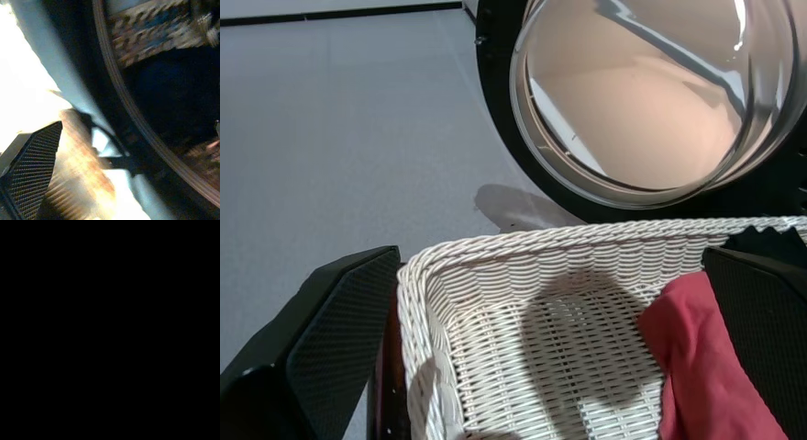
Operator: Roughly how far is point (111, 184) from point (24, 77) in the actual scene?
Robot: about 12.3 centimeters
Operator: Does point (51, 83) or point (54, 161) sit farther from the camera?
Robot: point (51, 83)
Operator: How far from the camera would you say point (140, 193) is?
Robot: about 17.9 centimeters
Operator: From this vantage point, how far off is point (8, 101)?
Robot: about 17.1 centimeters
Operator: Next, the distance between point (51, 83) and point (32, 64).
Robot: about 2.2 centimeters
Operator: Does point (32, 64) lie beyond 36 centimeters of the camera? True or false?
Robot: false
